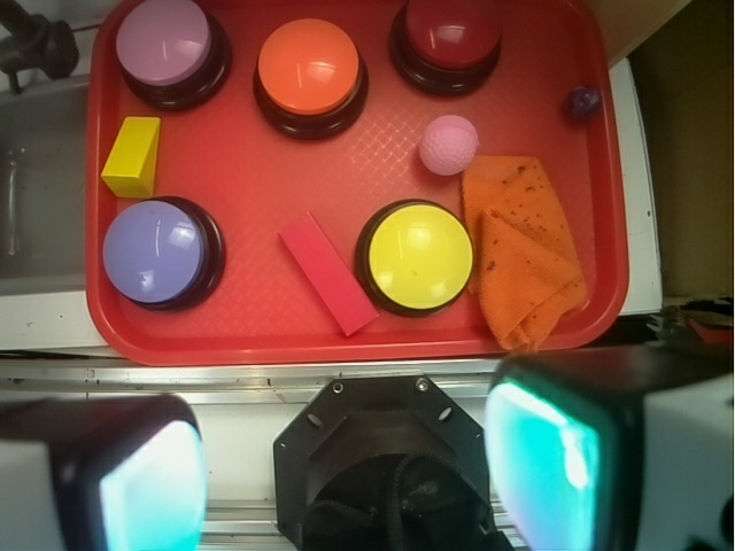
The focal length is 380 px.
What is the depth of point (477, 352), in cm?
27.4
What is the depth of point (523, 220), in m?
0.269
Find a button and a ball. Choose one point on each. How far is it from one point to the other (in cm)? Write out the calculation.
Button: at (163, 45), depth ≈ 25.2 cm
Ball: at (448, 142), depth ≈ 25.4 cm
Difference across the image ≈ 21.0 cm
Depth difference = 25.4 - 25.2 = 0.2 cm
Straight-line distance = √(difference across the image² + depth difference²) = √(21.0² + 0.2²) = 21.0 cm
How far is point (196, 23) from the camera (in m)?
0.257
